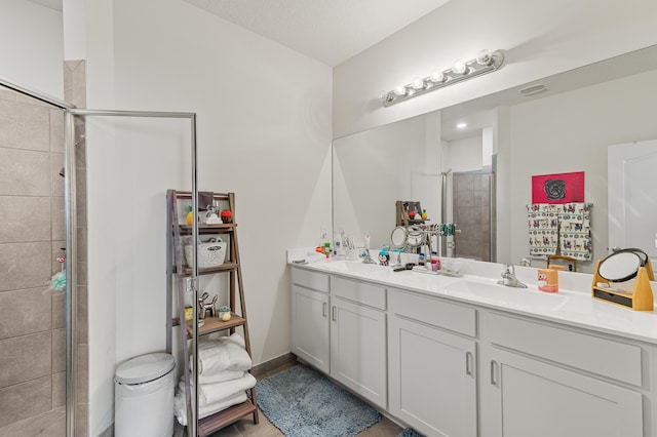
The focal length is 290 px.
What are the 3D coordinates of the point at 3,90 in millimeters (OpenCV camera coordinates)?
(-1360, -535, 1213)

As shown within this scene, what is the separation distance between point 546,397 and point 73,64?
107 inches

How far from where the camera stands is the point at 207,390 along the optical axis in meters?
1.64

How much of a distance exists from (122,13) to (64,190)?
1102 millimetres

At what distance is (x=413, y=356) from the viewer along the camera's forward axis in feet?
5.24

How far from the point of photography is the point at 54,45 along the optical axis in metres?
1.81

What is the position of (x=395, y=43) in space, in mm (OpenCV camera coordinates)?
(538, -1401, 2320)

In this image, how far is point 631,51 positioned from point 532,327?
4.42 feet

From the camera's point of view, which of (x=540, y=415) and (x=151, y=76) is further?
(x=151, y=76)

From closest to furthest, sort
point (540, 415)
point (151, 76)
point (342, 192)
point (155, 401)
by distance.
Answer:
point (540, 415) → point (155, 401) → point (151, 76) → point (342, 192)

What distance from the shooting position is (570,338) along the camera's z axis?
109 cm

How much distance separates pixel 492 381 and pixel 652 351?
562 mm

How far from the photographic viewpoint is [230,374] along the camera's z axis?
5.74 ft

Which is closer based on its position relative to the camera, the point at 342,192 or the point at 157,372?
the point at 157,372

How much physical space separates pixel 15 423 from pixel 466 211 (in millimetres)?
2629

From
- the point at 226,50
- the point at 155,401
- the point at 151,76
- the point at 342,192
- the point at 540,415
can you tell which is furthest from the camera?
the point at 342,192

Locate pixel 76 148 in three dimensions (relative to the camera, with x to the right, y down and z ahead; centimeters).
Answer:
(-130, -36, 149)

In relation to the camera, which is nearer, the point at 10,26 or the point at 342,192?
the point at 10,26

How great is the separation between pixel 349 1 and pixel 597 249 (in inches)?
82.0

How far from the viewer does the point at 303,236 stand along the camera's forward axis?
260 centimetres

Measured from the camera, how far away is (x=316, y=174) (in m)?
2.71

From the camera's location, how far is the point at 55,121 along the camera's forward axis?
4.70 feet

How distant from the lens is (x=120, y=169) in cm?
153
